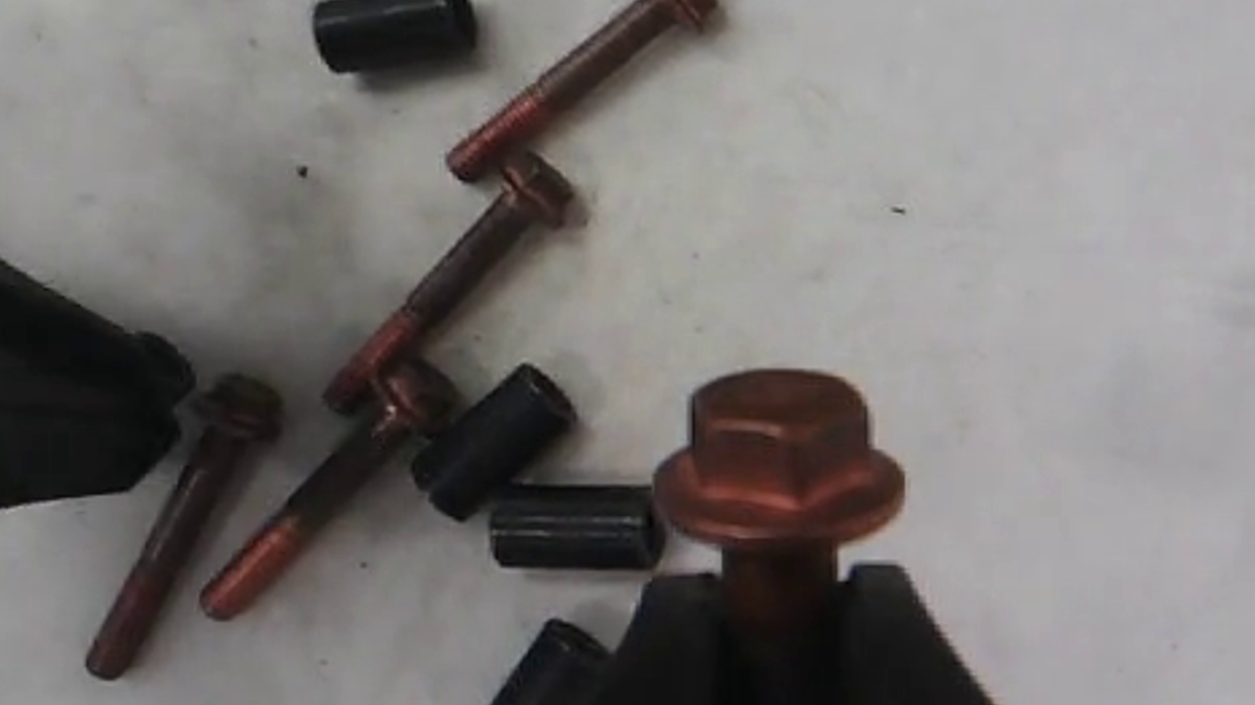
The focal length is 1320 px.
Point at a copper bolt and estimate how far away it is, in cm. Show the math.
Position in the image: (416, 396)
Edge pixels: (201, 599), (440, 374)
Span in the image = sqrt((440 - 201)**2 + (599 - 374)**2) = 328 px
True span ~ 7.5 cm
Distance = focal length * true span / span in the image = 1320 * 7.5 / 328 = 30.2 cm
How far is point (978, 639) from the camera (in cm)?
27.3
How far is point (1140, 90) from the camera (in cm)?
28.4
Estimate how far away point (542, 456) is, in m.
0.296
